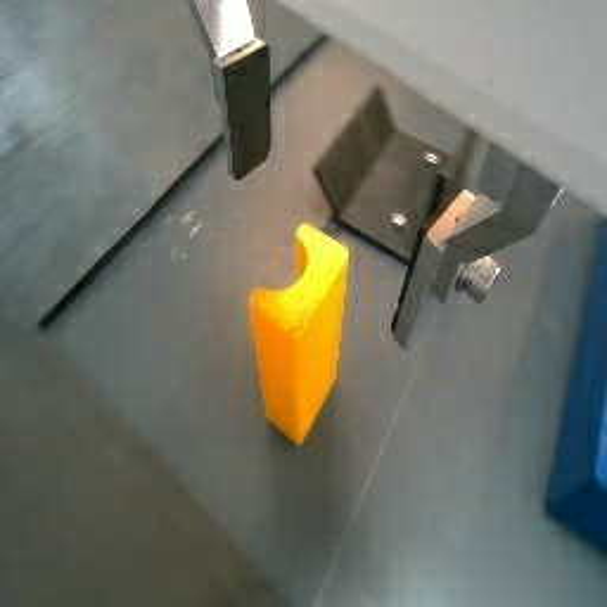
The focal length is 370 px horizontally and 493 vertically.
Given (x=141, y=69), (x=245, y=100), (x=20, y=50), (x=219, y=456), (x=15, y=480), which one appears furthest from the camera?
(x=141, y=69)

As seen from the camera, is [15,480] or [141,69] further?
[141,69]

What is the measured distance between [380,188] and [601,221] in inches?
7.78

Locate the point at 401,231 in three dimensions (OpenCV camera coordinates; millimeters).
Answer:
(91, -48, 320)

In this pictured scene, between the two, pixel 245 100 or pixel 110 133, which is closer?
pixel 245 100

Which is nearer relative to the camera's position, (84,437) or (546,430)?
(84,437)

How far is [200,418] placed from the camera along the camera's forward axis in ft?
0.834

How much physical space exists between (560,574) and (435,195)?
0.614ft

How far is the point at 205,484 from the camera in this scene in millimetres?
234

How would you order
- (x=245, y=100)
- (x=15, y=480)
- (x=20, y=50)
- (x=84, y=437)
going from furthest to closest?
(x=20, y=50) > (x=84, y=437) > (x=15, y=480) > (x=245, y=100)

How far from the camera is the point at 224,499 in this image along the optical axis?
230 mm

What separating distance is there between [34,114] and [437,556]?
37.0 cm

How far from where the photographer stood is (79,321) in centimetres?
29.2

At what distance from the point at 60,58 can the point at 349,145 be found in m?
0.249

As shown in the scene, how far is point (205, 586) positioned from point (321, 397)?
106 mm

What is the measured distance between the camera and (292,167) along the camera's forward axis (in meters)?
0.372

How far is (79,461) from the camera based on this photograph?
0.660ft

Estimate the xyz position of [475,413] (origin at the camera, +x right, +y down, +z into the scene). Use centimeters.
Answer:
(12.2, 5.5, 25.2)

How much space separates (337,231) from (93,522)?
9.50 inches

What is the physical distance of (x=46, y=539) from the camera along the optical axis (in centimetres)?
16.0

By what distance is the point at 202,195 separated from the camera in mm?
356

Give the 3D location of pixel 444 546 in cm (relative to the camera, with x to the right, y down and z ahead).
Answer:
(8.7, 10.6, 21.6)

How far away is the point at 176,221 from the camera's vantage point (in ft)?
1.115
